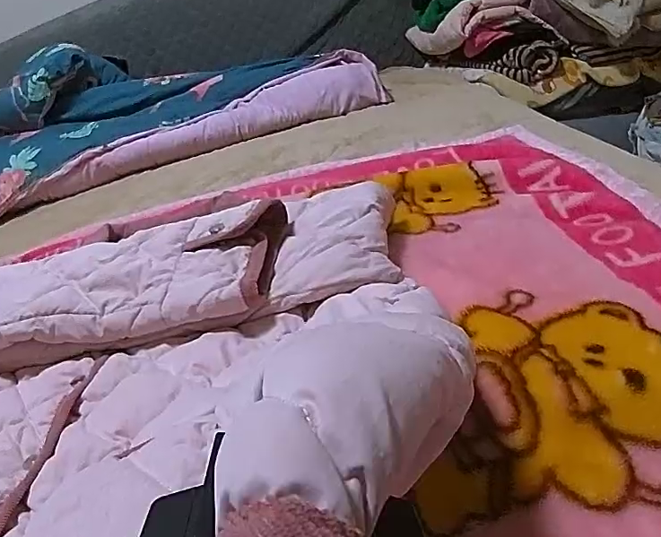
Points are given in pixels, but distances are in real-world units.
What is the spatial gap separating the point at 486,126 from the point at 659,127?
2.721 feet

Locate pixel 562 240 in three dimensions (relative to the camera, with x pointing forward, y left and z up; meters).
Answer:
(0.475, -0.213, 0.028)

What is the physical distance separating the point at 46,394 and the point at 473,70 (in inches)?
64.44

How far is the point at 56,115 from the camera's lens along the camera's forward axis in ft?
5.032

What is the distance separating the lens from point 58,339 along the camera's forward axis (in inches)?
16.55

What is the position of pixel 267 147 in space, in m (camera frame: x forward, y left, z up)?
(1.205, 0.137, 0.271)

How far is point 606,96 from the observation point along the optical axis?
1.539m

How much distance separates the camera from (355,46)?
202.0 cm

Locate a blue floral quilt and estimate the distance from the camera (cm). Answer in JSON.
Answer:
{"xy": [152, 112], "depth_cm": 145.7}

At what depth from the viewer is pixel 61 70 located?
1.467 metres

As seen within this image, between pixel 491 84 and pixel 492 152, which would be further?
pixel 491 84

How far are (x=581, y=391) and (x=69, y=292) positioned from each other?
403 mm

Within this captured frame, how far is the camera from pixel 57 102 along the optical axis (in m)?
1.532

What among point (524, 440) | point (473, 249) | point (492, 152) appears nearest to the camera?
point (524, 440)

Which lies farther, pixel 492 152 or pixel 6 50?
pixel 6 50

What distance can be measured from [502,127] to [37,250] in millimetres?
825

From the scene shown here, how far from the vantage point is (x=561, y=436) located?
26.1cm

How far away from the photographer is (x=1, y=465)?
0.299 metres
